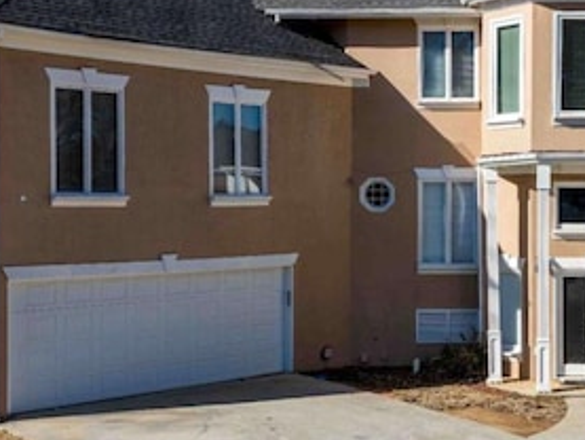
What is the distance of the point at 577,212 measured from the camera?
1430cm

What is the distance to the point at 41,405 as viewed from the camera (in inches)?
517

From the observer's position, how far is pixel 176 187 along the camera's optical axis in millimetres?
14317

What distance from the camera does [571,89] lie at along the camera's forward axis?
45.3 feet

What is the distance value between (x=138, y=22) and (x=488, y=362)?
322 inches

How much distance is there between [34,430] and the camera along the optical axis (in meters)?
12.1

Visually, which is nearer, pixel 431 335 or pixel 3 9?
pixel 3 9

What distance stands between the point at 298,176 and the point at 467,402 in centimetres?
512

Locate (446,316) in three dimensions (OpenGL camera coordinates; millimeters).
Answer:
(2937, -1843, -16044)

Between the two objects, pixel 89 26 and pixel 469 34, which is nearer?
pixel 89 26

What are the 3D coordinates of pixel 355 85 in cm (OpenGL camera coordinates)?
(121, 255, -1621)

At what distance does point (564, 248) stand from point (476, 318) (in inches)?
99.1

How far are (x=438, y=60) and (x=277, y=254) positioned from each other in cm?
481

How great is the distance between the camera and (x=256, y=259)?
15.2m

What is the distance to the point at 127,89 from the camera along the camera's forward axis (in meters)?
13.8

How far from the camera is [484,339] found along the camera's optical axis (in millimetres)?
15476

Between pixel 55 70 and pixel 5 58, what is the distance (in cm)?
72

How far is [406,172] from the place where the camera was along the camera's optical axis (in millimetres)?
16222

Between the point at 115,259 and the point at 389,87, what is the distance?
606 cm

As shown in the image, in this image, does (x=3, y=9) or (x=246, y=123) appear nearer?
(x=3, y=9)

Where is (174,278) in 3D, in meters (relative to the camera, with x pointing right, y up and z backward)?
(-1.87, -0.95, -14.43)
